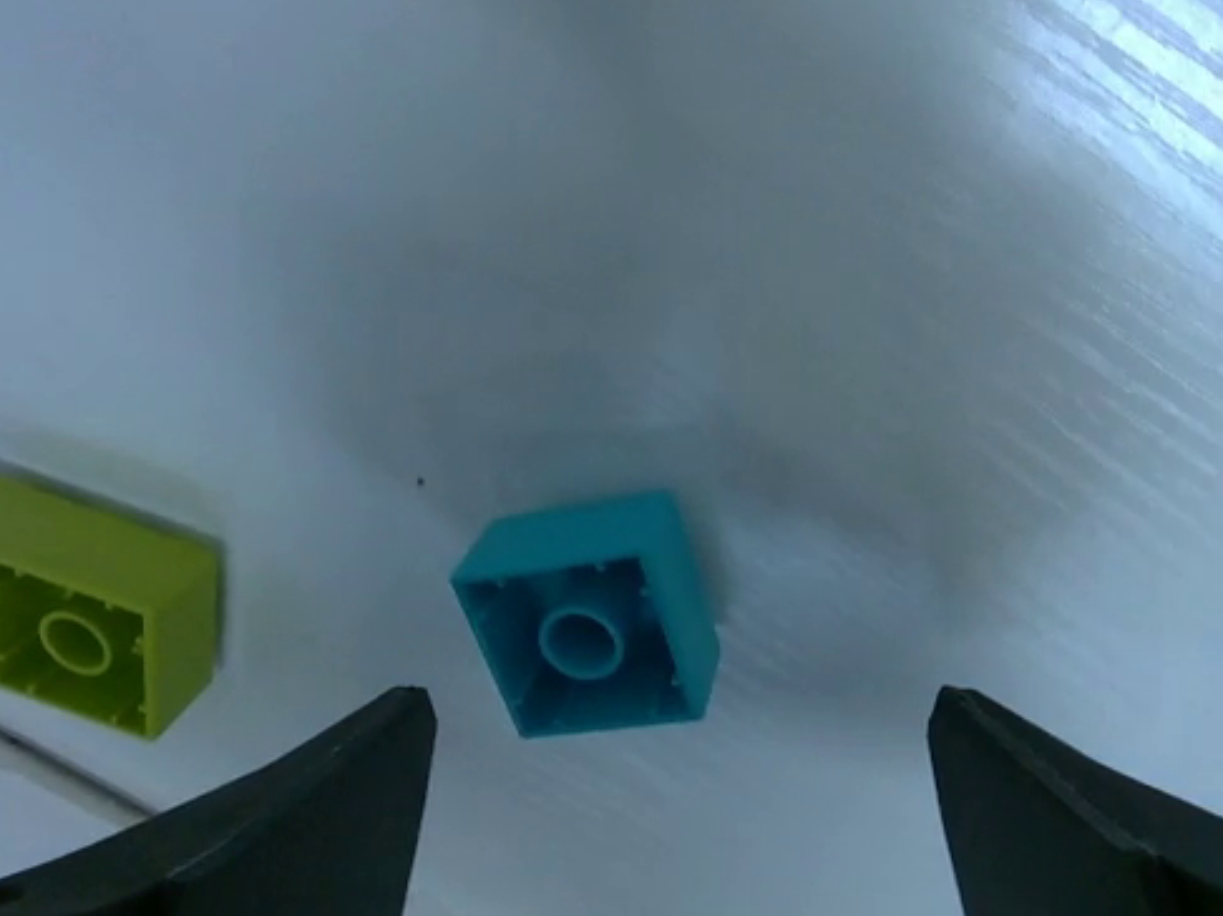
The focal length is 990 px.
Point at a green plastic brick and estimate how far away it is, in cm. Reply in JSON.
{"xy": [84, 605], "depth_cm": 16.9}
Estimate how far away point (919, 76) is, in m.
0.122
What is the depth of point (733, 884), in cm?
20.1
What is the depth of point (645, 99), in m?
0.129
